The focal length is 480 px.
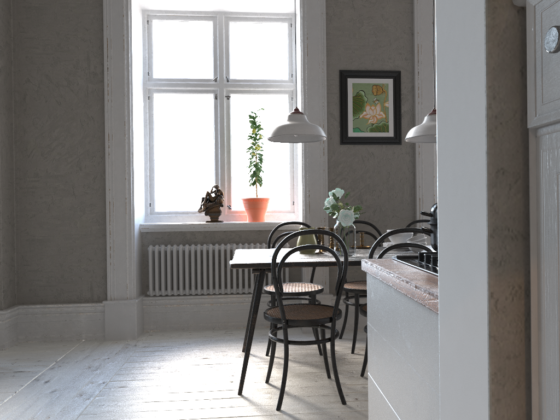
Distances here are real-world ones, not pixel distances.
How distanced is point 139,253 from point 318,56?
219 cm

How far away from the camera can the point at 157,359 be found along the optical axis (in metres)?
3.30

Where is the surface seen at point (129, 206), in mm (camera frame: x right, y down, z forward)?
(-1355, -28, 3838)

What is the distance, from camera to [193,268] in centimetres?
402

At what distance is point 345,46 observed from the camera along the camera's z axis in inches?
158

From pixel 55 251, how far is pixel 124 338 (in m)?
0.88

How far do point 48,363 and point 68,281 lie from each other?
2.51 ft

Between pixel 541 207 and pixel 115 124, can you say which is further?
pixel 115 124

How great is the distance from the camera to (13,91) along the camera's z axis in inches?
149

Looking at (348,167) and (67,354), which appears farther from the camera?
(348,167)

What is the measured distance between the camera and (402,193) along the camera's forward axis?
4.07m

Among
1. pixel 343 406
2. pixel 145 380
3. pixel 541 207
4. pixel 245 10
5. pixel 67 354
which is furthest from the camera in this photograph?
pixel 245 10

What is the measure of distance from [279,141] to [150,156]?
1.59 metres

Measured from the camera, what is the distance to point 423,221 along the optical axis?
3903 millimetres

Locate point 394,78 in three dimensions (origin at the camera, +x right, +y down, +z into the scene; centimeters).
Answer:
(78, -110, 404)

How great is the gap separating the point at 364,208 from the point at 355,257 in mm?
1269

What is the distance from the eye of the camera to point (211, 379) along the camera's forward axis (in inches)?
114

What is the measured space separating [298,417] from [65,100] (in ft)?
9.85

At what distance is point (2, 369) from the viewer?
3.12 metres

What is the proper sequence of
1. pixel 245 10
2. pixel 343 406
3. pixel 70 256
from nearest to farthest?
pixel 343 406, pixel 70 256, pixel 245 10

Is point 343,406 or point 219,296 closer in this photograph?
point 343,406

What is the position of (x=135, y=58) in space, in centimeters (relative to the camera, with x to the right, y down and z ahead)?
(-135, -123, 396)

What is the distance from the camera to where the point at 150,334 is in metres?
3.95
